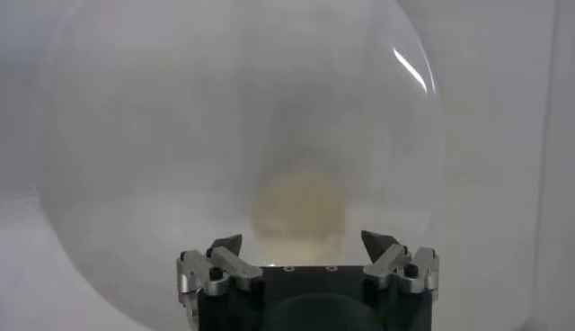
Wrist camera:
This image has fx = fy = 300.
The depth of the spot at pixel (495,183) is 32.4 cm.
The camera is separated from the spot at pixel (526,44) by 31.3 cm.
In this photo, of the spot at pixel (343,139) and the spot at pixel (462,154), the more distant one is the spot at pixel (462,154).
From where the picture was taken, the spot at pixel (552,128) is about 33.2 cm away.
The camera sees the spot at pixel (98,19) at a depth of 20.2 cm.
The z-distance from the camera to the spot at pixel (358,167) is 26.3 cm.
